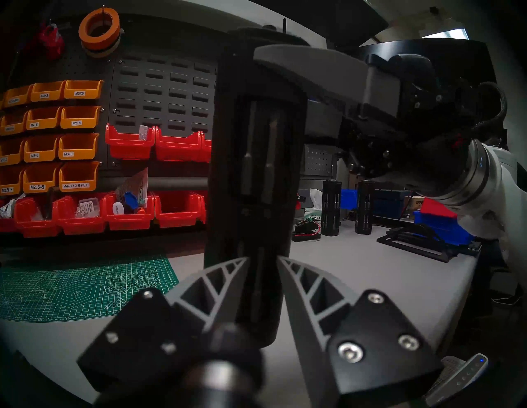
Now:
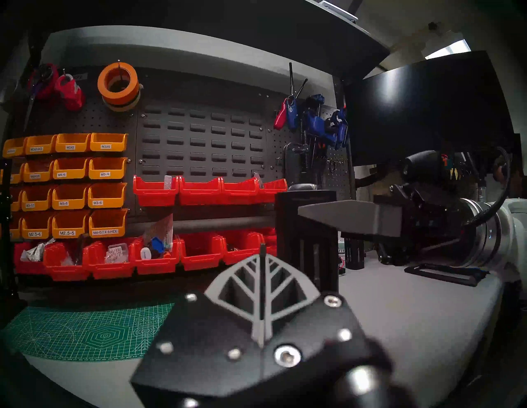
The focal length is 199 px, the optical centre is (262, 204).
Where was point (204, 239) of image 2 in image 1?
[182, 197]
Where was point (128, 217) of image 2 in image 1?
[99, 170]
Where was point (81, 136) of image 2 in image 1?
[56, 84]
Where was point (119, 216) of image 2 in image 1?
[90, 169]
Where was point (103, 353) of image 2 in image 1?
[74, 311]
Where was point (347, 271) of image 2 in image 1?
[322, 237]
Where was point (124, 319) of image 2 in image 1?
[96, 276]
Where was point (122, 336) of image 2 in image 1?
[94, 294]
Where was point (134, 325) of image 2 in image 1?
[106, 282]
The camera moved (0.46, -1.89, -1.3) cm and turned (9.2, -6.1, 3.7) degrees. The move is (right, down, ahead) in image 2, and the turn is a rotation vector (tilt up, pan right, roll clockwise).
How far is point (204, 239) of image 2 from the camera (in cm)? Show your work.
Same point in image 1: (182, 197)
Lens distortion: small
Corrected for the turn = (182, 197) rotated by (-9.2, 6.1, -3.7) degrees = (206, 233)
Disparity in y = 233 − 239 = -6 px, too small to triangulate
Depth ≈ 61.6 cm
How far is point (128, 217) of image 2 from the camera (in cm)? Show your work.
Same point in image 1: (99, 170)
Lens distortion: too large to triangulate
Depth ≈ 56.3 cm
